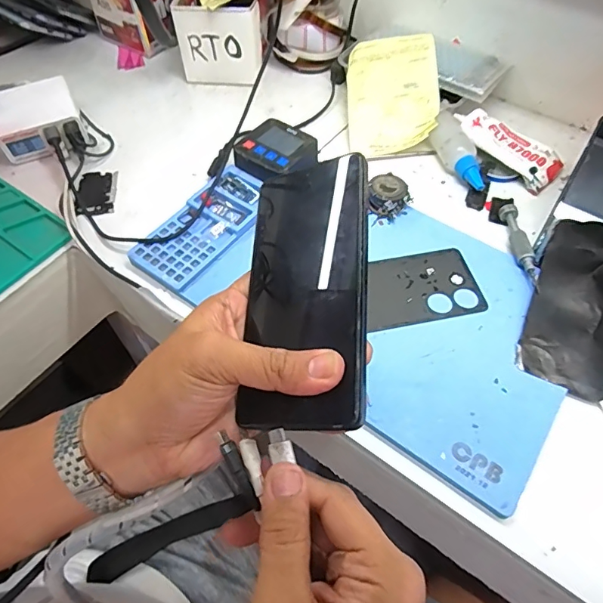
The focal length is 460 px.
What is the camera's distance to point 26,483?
10.11 inches

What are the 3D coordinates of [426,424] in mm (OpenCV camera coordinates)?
(94, 93, 346)

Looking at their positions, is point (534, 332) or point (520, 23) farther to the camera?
point (520, 23)

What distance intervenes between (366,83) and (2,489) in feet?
1.720

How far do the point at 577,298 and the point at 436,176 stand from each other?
200 mm

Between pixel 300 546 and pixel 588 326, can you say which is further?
pixel 588 326

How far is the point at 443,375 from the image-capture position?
370 millimetres

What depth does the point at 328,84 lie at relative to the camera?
0.601 meters

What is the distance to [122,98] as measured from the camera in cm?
58.8

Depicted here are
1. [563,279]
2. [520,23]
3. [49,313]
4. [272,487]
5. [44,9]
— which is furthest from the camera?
[44,9]

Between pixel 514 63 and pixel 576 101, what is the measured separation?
0.282ft

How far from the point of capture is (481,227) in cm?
47.1

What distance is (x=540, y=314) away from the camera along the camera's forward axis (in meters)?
0.393

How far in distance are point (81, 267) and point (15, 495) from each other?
267 millimetres

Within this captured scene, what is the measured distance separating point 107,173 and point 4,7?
1.142 ft

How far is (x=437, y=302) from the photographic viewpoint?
40.8 cm

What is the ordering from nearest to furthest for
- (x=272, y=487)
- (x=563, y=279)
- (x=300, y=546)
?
(x=300, y=546), (x=272, y=487), (x=563, y=279)

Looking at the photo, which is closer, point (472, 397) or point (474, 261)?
point (472, 397)

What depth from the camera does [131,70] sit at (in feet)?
2.055

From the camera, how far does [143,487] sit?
0.848ft

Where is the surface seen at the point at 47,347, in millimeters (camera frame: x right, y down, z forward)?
(-272, 49, 490)

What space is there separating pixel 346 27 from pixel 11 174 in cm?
45.6

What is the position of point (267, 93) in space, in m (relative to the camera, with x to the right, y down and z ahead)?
(-0.044, -0.268, 0.591)
